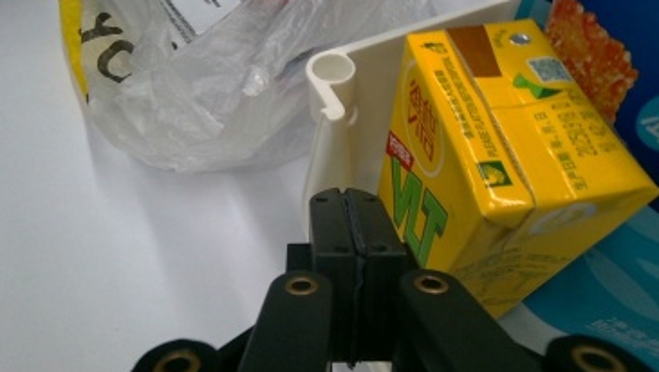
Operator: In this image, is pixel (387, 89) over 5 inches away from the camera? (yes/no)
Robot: yes
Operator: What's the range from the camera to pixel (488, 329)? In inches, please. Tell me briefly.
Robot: From the viewpoint of this photo, pixel (488, 329) is 2.3 inches away.
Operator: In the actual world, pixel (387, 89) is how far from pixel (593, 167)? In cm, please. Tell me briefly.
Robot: The Euclidean distance from pixel (387, 89) to pixel (593, 167) measures 10.2 centimeters.
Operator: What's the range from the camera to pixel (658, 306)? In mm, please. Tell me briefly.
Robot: Pixel (658, 306) lies at roughly 127 millimeters from the camera.
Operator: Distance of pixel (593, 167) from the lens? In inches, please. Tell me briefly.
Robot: The camera sees pixel (593, 167) at a depth of 3.6 inches.
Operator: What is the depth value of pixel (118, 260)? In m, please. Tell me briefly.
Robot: The distance between the lens and pixel (118, 260) is 0.195 meters.
